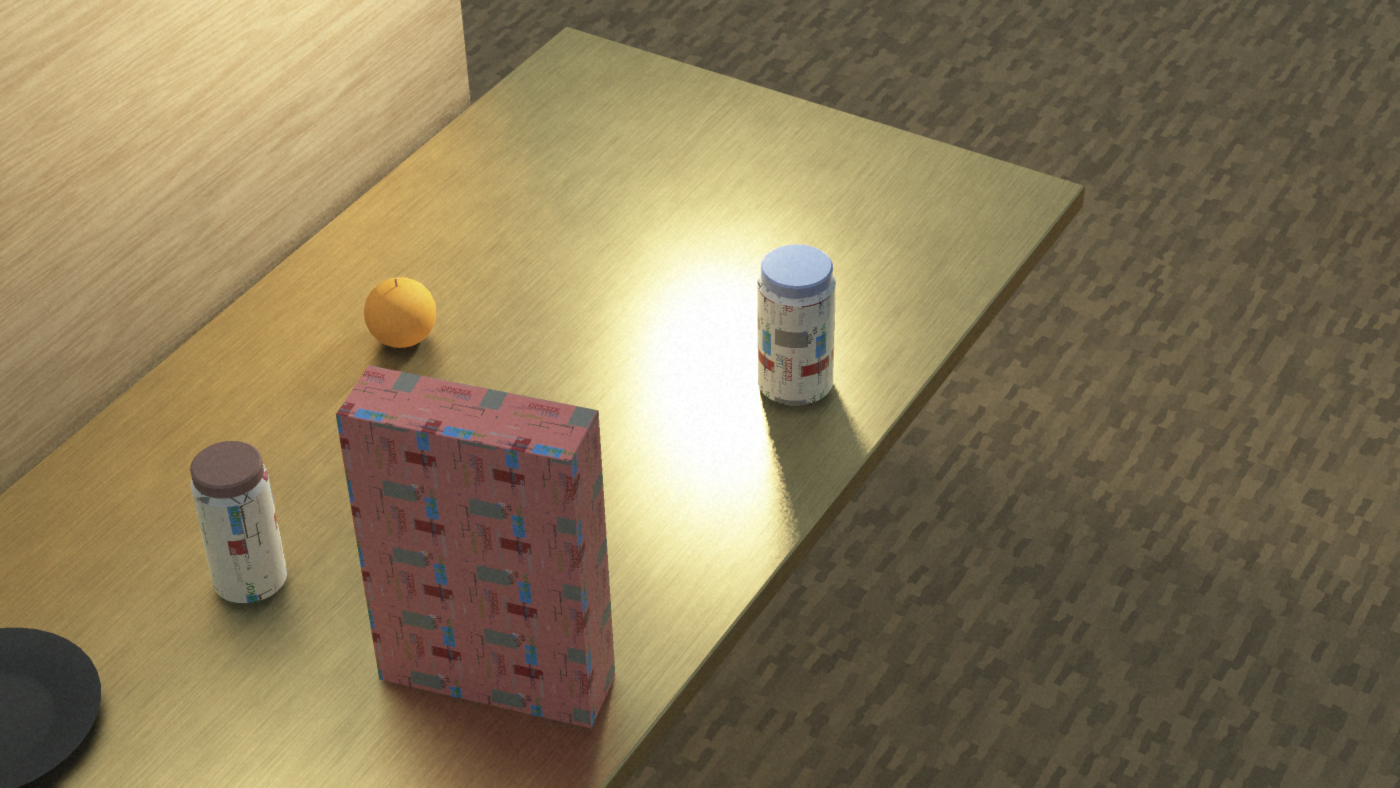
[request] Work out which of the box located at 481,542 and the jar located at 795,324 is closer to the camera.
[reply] the box
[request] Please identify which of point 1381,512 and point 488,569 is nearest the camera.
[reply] point 488,569
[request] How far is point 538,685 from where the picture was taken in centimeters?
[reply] 181 cm
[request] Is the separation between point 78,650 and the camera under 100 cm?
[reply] no
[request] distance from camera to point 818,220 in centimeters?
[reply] 236 cm
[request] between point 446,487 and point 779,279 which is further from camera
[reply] point 779,279
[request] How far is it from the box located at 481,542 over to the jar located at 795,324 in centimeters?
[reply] 46 cm
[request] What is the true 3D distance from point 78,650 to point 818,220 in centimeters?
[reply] 90 cm
